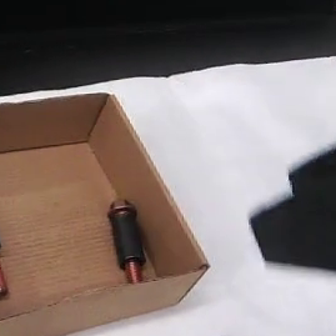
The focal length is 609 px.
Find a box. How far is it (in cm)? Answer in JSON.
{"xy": [86, 315], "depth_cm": 36.4}
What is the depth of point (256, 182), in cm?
51.1
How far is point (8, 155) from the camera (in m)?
0.453
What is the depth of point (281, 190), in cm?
51.4
